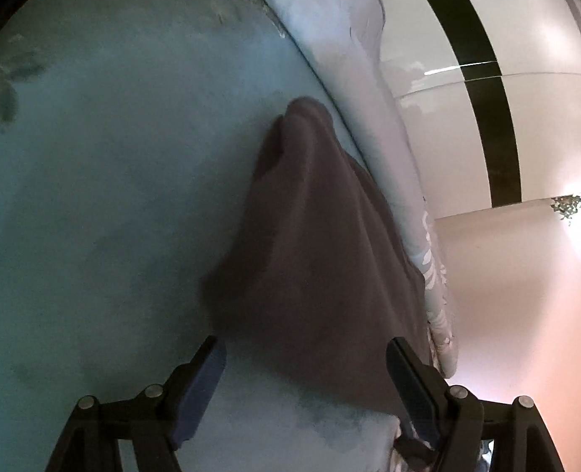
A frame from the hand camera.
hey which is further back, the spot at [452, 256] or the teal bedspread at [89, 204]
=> the spot at [452, 256]
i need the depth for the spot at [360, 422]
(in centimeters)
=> 22.8 centimeters
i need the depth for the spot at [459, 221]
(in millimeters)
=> 2578 millimeters
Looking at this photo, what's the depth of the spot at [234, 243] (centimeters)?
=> 15.1 centimeters
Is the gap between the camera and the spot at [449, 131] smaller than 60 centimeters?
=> no
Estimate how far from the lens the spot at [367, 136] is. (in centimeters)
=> 41.5 centimeters
